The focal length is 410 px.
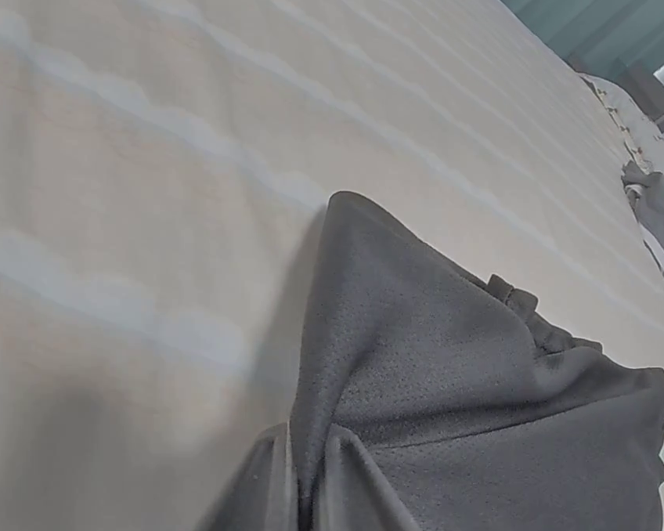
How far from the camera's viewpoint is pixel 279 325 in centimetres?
13.7

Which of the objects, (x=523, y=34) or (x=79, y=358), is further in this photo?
(x=523, y=34)

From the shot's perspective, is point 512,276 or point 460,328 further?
point 512,276

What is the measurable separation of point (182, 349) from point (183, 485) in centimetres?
3.8

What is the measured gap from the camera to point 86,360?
0.097m

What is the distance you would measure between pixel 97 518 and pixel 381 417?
3.47 inches

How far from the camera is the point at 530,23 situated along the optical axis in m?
1.427

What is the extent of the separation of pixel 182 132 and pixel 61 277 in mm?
74

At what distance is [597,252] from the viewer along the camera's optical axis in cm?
38.7

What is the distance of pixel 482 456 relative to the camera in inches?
5.94

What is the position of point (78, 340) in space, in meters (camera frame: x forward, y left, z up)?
(0.097, 0.068, -0.021)

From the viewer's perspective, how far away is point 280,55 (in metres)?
0.205

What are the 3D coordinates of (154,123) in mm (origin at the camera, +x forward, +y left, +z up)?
(140, 68, 54)

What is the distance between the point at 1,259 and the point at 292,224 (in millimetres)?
103

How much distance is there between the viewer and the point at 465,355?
161 millimetres

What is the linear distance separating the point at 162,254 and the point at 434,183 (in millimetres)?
171

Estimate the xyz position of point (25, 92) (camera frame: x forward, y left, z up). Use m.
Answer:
(0.110, 0.106, 0.058)

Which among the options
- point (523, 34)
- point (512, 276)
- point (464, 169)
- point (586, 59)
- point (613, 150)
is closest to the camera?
point (512, 276)

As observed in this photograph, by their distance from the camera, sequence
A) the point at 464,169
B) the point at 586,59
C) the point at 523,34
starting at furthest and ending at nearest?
the point at 586,59 → the point at 523,34 → the point at 464,169

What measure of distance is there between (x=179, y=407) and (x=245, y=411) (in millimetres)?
20

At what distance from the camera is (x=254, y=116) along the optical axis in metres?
0.173

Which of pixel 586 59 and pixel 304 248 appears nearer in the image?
pixel 304 248

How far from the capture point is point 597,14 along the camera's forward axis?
134.3 cm
